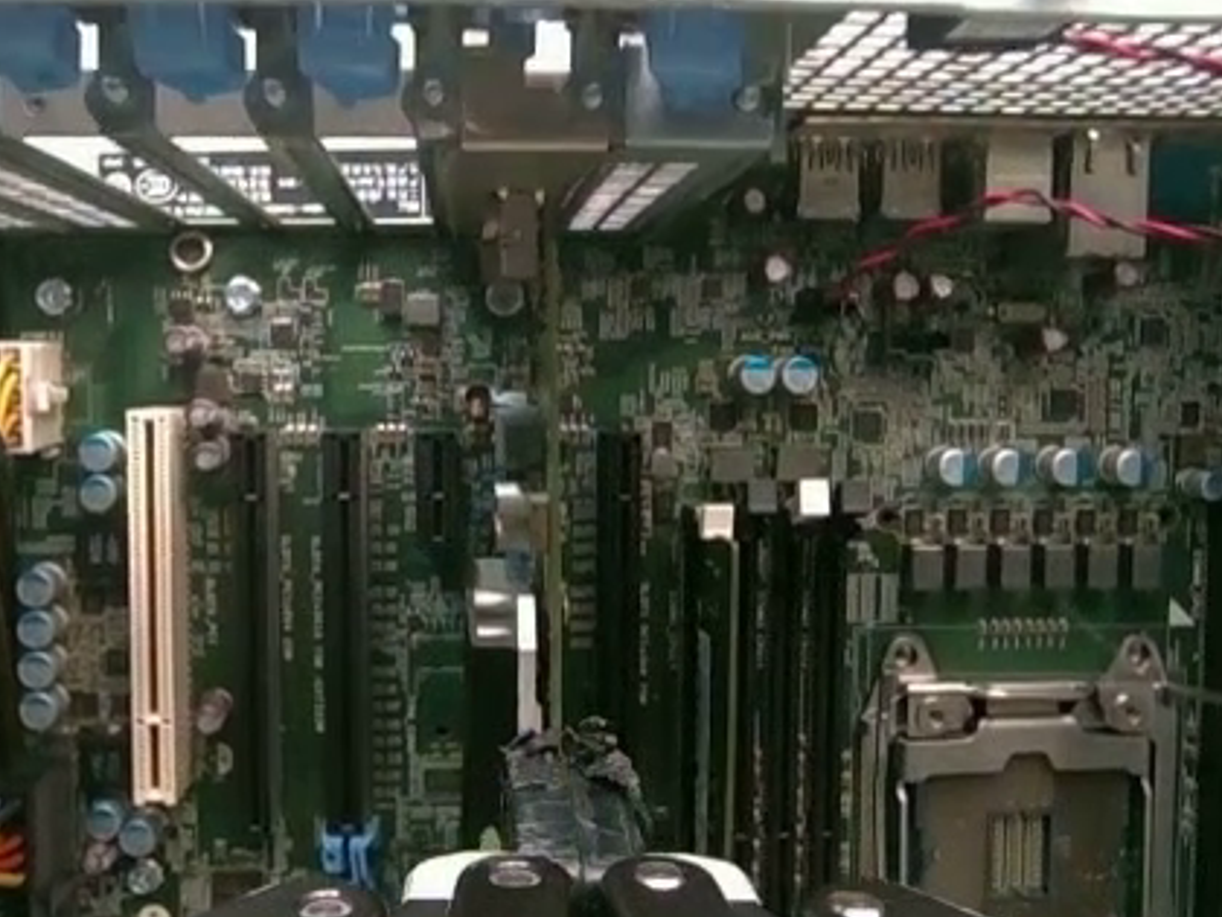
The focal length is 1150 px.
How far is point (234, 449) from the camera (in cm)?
25.2
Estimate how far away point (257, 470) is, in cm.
24.8
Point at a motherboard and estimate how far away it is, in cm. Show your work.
Location: (734, 499)
Endpoints: (17, 535), (1204, 567)
Apparent span = √((1204 − 17)² + (567 − 535)²) = 1187 px
Real span ≈ 27.4 cm
Depth = focal length × real span / apparent span = 1150 × 27.4 / 1187 = 26.5 cm
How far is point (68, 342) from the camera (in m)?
0.255
